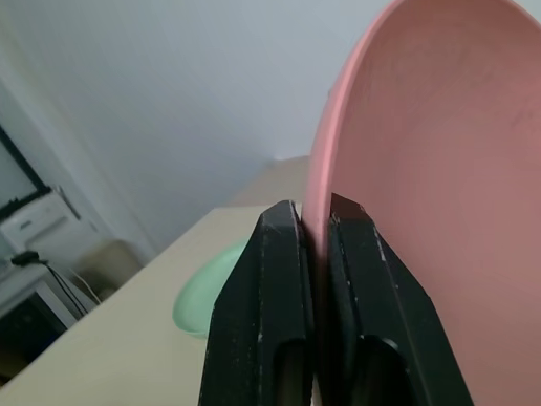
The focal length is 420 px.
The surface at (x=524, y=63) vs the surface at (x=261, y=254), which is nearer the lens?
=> the surface at (x=261, y=254)
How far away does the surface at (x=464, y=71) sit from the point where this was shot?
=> 6.0 in
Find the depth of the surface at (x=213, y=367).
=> 2.3 in
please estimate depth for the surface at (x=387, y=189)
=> 5.2 in
